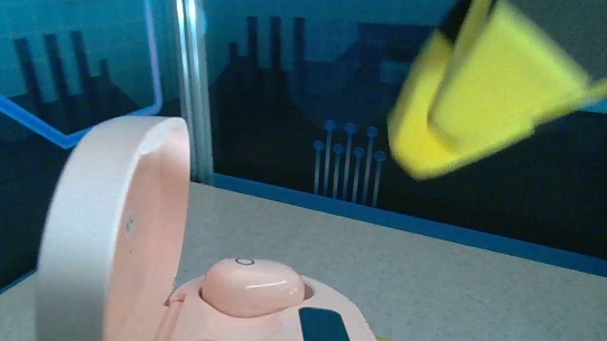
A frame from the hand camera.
If the image were flipped top-to-bottom, would the lid lie to the left or right of the pink earbud at (244, 287)?

left

If the lid and the pink earbud at (244, 287) were lined up directly in front of the lens without changing how far each is from it, which would stay fully visible, the lid or the pink earbud at (244, 287)?

the lid

Moving sideways, through which edge could the lid leave the frame after the shorter trip: right or left?

left

Towing the pink earbud at (244, 287) and the lid away from the lens together, is the lid the trailing one?

yes

